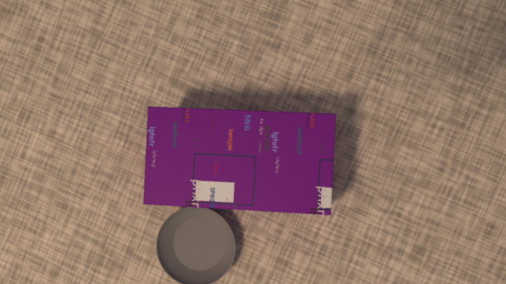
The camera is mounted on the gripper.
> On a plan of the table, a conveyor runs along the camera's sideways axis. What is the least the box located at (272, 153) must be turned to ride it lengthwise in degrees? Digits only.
3
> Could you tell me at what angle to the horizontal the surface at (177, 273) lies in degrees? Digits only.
52
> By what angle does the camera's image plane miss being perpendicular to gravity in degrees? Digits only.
8
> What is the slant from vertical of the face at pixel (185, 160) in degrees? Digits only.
90
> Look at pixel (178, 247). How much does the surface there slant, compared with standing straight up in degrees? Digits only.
90
